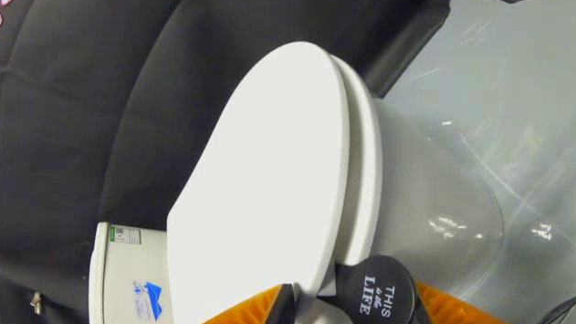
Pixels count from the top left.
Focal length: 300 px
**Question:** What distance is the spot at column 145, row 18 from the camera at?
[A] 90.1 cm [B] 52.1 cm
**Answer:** B

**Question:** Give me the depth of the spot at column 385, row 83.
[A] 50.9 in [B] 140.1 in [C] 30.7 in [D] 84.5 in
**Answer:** C

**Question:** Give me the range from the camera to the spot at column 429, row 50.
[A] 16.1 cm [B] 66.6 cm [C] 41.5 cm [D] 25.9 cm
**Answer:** B

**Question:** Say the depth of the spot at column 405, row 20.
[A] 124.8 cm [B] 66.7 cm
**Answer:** B

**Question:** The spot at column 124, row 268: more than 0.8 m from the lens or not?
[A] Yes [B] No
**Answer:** B

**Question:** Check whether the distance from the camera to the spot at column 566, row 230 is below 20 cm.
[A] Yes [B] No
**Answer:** B

